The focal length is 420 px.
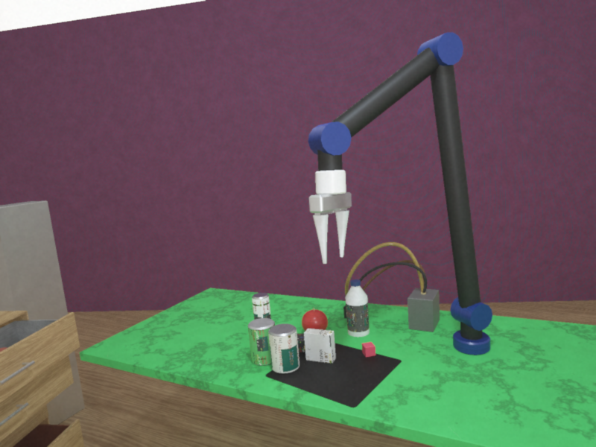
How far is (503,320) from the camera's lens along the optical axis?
51.30 inches

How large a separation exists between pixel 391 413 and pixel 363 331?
0.384m

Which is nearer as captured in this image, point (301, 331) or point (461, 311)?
point (461, 311)

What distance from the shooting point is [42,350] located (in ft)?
4.786

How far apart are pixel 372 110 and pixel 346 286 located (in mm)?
614

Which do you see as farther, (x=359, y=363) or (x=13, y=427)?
(x=13, y=427)

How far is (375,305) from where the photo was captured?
1513mm

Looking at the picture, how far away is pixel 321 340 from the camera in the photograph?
1127 millimetres

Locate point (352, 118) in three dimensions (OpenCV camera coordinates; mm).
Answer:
(119, -231, 934)

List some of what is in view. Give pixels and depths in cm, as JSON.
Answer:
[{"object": "can", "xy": [284, 349], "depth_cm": 107.8}, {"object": "bottle", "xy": [357, 311], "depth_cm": 126.1}, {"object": "box", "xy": [319, 346], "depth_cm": 113.2}, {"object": "cube", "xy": [369, 349], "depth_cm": 114.3}]

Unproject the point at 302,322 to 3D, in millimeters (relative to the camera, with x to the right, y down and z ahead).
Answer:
(15, 304, 1300)

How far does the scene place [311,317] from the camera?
1.284 m

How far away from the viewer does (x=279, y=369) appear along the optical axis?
109.0cm

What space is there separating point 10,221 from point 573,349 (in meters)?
2.269

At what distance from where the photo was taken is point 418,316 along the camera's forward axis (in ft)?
4.184

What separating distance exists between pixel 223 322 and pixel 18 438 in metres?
0.912

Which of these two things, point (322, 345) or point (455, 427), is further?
point (322, 345)

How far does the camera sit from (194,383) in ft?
3.653
